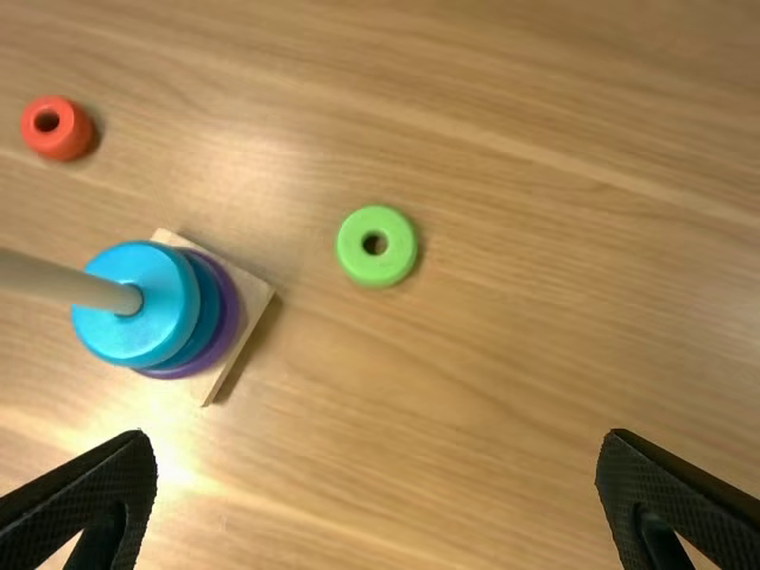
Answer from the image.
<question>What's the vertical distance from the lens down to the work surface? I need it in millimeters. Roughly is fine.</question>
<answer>300</answer>
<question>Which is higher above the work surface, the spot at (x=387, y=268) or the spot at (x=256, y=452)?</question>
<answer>spot at (x=387, y=268)</answer>
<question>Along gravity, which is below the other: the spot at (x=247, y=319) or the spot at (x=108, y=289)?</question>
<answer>spot at (x=247, y=319)</answer>
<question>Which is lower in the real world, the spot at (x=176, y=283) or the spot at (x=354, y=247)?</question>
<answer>spot at (x=354, y=247)</answer>
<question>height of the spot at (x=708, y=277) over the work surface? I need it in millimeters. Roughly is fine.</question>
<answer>0</answer>
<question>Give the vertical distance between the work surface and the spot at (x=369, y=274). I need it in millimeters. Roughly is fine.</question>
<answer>21</answer>
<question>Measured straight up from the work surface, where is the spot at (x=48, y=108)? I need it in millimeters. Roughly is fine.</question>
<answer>19</answer>
